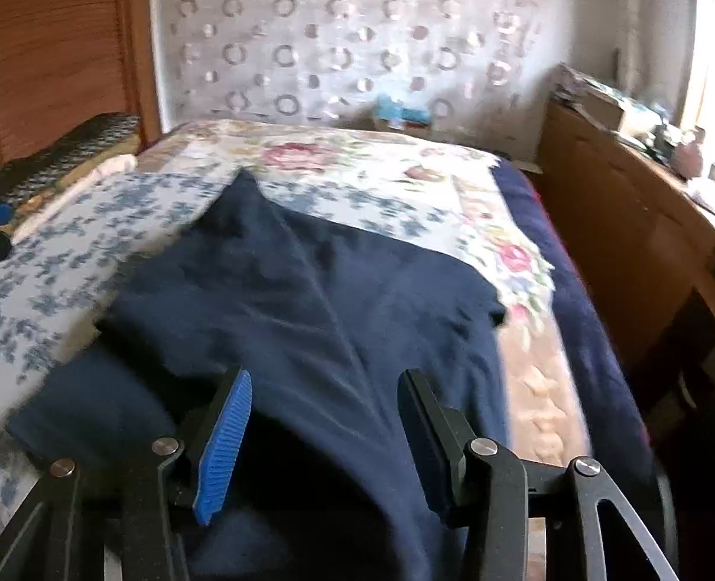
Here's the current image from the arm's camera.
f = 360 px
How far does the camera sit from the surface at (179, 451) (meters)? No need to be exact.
0.07 meters.

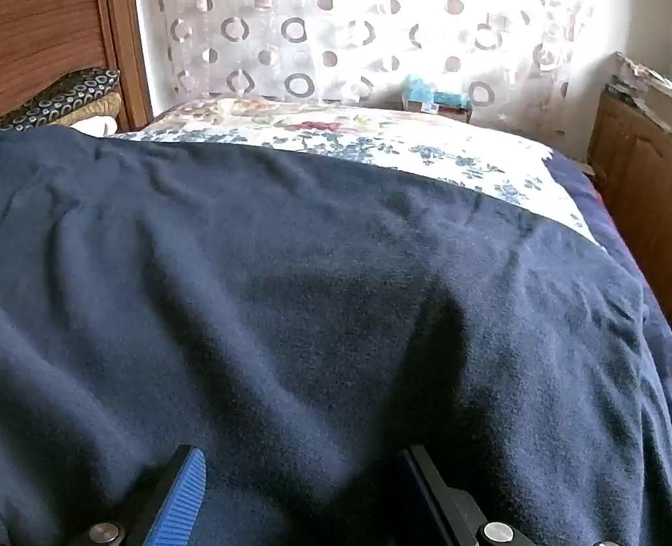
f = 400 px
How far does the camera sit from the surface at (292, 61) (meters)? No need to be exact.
1.87 meters.

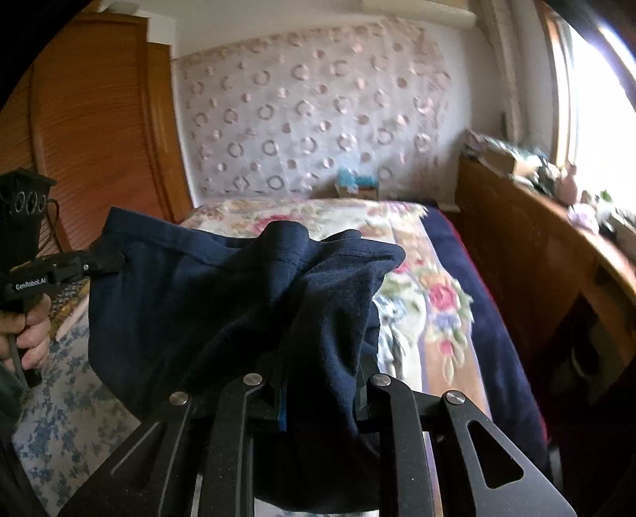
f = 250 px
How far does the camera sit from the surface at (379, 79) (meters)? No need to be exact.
1.39 meters.

